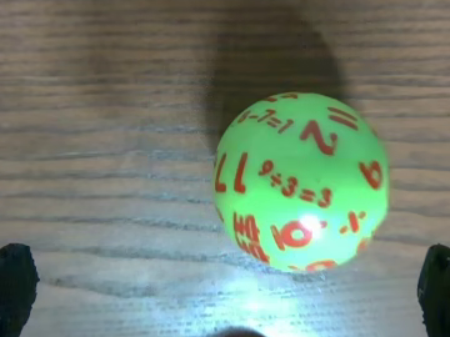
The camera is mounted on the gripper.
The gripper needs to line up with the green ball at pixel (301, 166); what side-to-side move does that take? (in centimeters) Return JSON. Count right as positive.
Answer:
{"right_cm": 2.6}
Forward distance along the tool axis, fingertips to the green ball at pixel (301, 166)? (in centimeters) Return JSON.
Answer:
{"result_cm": 3.6}
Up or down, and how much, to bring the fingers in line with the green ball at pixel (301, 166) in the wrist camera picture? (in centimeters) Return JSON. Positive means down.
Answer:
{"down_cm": -0.6}
